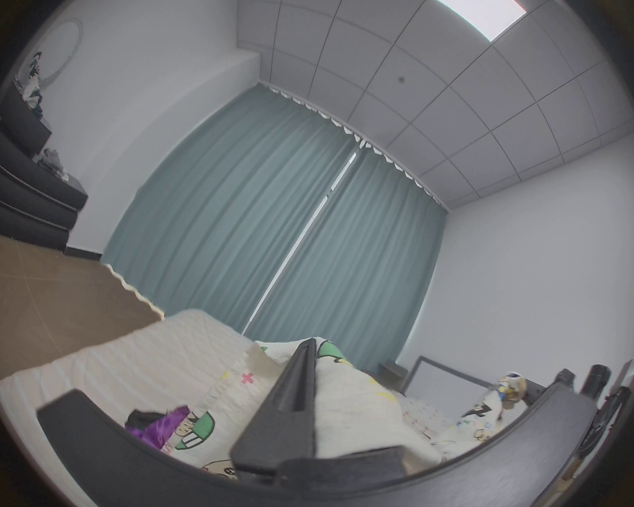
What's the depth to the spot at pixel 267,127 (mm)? roughly 1654 millimetres
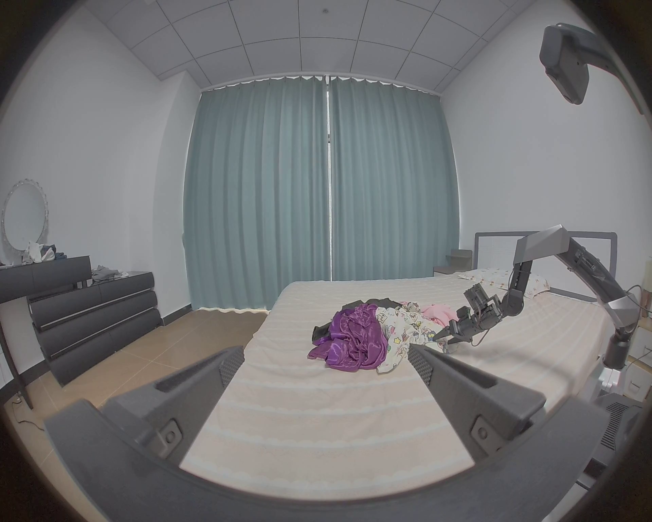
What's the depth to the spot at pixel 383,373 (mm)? roughly 398 millimetres
